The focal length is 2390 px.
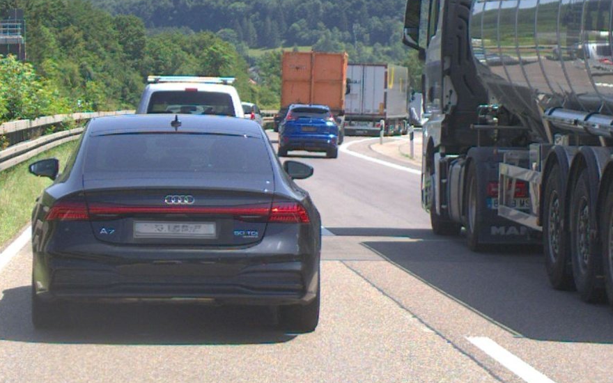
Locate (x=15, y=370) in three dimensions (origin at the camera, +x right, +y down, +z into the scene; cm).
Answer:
(-161, 98, 1316)

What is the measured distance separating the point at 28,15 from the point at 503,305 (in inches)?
890

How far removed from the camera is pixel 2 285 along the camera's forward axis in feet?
62.6

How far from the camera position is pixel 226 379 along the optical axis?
1291 centimetres

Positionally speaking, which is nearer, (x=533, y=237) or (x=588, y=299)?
(x=588, y=299)

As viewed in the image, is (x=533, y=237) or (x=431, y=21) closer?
(x=533, y=237)

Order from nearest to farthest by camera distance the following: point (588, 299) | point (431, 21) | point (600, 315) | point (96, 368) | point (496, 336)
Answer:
point (96, 368)
point (496, 336)
point (600, 315)
point (588, 299)
point (431, 21)

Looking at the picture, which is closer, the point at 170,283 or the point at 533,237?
the point at 170,283

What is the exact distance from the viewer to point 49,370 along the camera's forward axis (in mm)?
13366

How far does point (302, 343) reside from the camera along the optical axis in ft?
48.8

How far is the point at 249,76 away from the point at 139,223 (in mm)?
18245

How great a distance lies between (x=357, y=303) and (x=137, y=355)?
3892 mm

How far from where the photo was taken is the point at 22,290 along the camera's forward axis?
18475 mm

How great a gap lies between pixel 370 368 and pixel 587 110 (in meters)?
7.40

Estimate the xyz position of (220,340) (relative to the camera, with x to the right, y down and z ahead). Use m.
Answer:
(-0.54, 0.93, 15.04)

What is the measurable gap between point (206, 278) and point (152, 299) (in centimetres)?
35

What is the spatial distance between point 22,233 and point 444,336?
1087 cm

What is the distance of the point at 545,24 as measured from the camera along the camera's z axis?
2228 cm

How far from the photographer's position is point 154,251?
14439mm

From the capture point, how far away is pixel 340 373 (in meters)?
13.3

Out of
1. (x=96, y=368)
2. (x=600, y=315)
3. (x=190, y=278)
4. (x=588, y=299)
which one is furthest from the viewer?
(x=588, y=299)

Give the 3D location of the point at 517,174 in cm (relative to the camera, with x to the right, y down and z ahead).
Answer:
(209, -17, 2370)

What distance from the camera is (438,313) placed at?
56.4 feet
